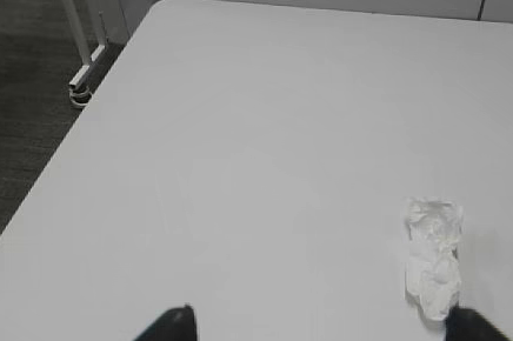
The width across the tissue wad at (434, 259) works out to 1.5 inches.
